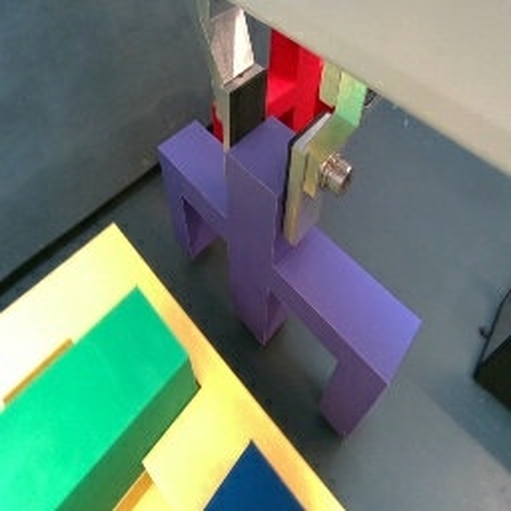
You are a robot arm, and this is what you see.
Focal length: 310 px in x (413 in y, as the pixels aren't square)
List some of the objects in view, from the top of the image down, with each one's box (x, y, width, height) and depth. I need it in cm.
red block: [212, 30, 119, 110], 24.5 cm
yellow board: [0, 226, 341, 285], 13.0 cm
green block: [0, 289, 198, 222], 10.8 cm
black object: [473, 291, 38, 118], 18.9 cm

